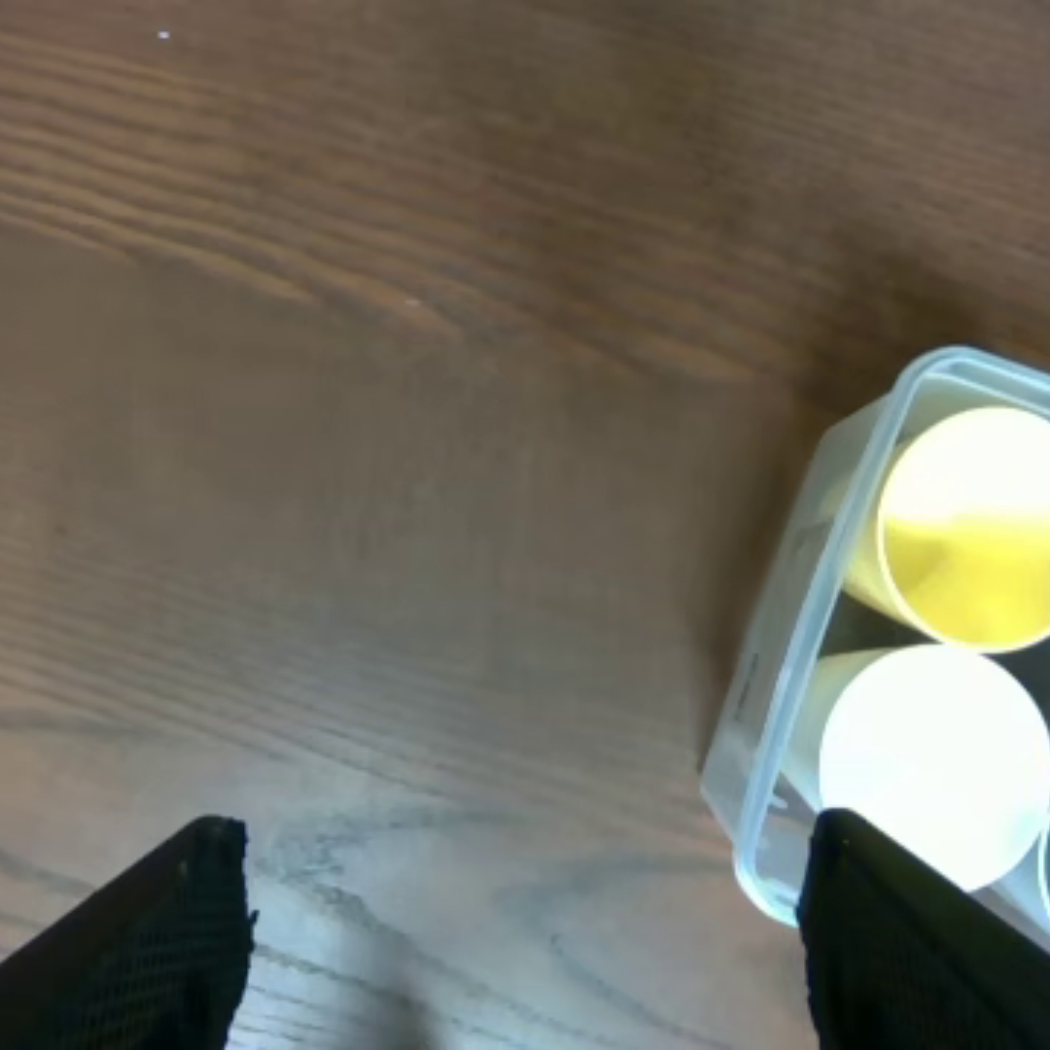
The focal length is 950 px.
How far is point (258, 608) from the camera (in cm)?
37.7
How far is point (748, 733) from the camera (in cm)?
33.0
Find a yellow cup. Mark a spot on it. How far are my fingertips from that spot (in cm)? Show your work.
Where the fingertips would meet: pixel (496, 862), depth ≈ 9.5 cm
Yellow cup: pixel (981, 549), depth ≈ 32.4 cm
Ahead = object depth - fingertip depth = 32.4 - 9.5 = 22.9 cm
Right of the fingertips ≈ 16.4 cm
Down from the fingertips ≈ -2.6 cm
Distance = √(ahead² + right² + down²) = √(22.9² + 16.4² + (-2.6)²) = 28.3 cm
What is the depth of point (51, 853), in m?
0.371
